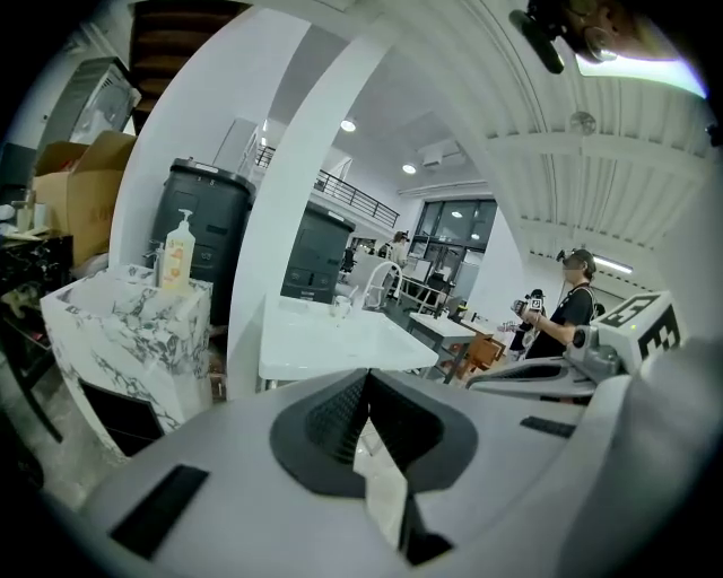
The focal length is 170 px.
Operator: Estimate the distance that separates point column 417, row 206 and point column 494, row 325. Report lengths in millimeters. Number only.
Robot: 5804
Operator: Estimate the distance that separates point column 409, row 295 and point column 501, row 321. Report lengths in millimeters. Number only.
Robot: 2866
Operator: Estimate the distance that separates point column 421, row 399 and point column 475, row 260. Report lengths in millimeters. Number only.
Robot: 6365
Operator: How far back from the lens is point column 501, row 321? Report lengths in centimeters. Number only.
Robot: 387.2
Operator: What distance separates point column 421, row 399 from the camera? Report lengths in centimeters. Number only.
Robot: 6.8
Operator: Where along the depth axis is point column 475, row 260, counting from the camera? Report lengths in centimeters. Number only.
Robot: 514.4
